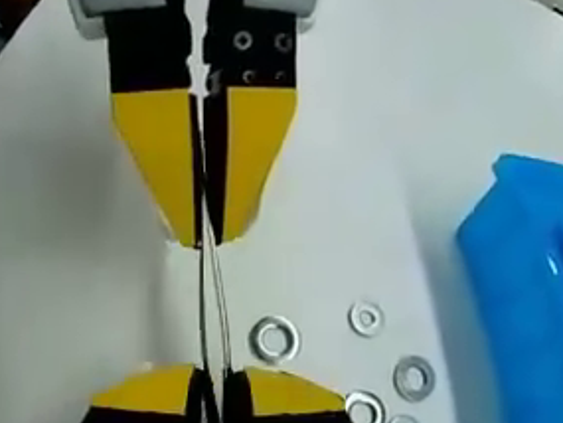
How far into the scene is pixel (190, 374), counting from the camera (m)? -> Close to 0.104 m.
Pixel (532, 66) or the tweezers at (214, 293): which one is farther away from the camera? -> Pixel (532, 66), by depth.
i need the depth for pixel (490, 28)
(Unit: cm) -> About 47.3 cm.
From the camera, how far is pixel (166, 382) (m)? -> Its depth is about 0.096 m.
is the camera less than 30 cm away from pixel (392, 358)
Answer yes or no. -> Yes
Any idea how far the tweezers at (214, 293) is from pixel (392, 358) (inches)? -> That's roughly 3.1 in.
